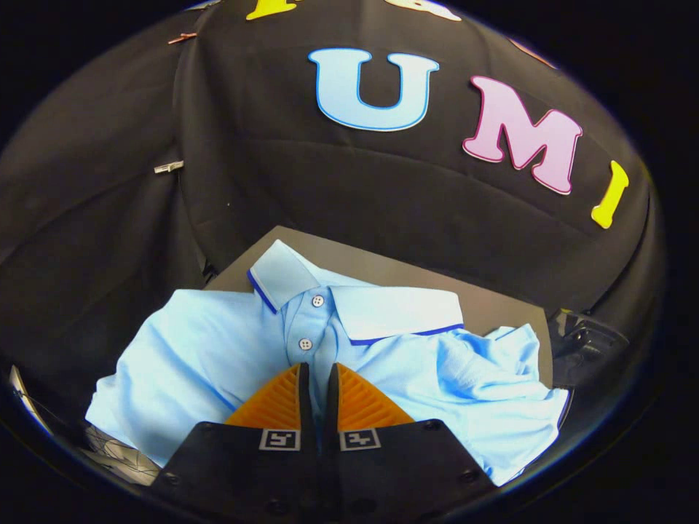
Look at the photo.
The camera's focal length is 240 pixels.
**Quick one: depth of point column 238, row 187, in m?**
Looks like 0.696 metres.

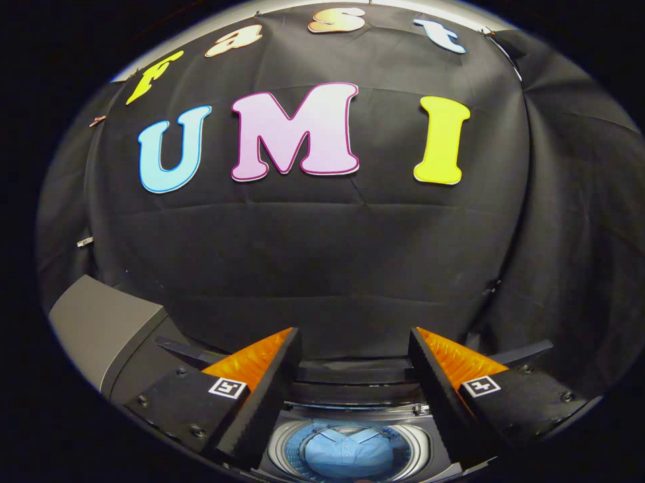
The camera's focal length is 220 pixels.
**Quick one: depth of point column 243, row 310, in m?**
Looks like 0.748 metres.

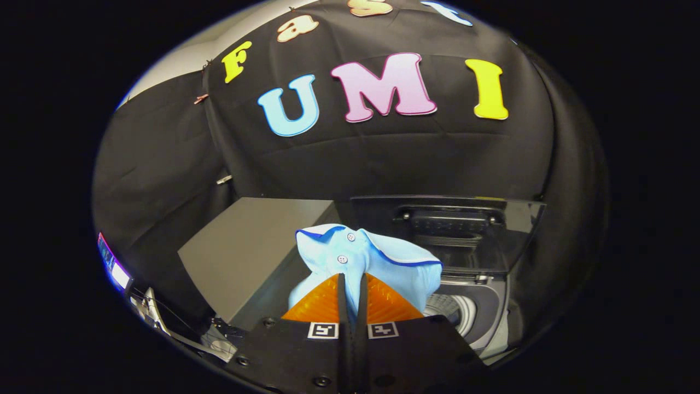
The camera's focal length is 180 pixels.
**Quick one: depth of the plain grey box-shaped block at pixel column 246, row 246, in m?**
Looks like 0.280 metres.

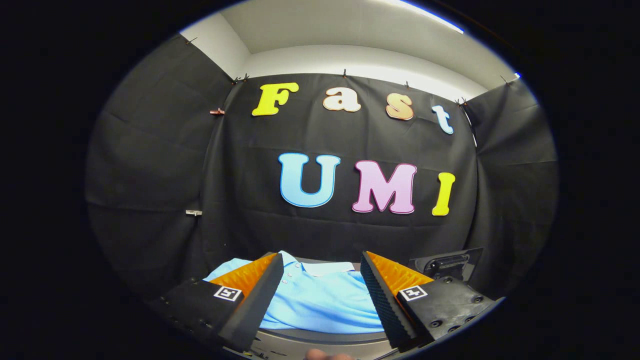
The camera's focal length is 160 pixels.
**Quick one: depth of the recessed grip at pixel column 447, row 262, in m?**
Looks like 0.359 metres.

